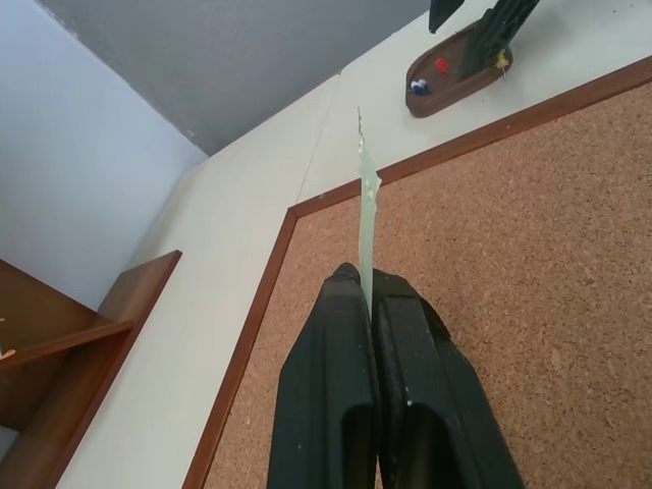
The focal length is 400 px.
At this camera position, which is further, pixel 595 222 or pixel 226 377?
pixel 226 377

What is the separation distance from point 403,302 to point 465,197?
0.175m

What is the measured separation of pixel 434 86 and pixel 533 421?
27.7 cm

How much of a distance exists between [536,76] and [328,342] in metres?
0.283

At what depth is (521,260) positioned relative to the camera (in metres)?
0.184

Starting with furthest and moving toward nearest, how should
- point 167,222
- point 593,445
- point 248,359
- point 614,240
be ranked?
point 167,222
point 248,359
point 614,240
point 593,445

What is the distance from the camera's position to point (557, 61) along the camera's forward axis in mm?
266

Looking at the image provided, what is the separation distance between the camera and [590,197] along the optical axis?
0.180 m

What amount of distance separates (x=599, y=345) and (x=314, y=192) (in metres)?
0.278

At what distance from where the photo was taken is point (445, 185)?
24.9cm

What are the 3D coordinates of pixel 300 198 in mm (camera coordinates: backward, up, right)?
(-394, 47, -26)

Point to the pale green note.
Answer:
(364, 204)

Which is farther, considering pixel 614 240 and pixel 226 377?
pixel 226 377

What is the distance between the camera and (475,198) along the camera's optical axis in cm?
22.6

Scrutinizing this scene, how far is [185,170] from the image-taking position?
2.664ft

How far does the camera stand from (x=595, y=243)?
0.166 m

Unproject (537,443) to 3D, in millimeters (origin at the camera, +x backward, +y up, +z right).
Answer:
(-137, -68, 73)

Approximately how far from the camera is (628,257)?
15.4 centimetres
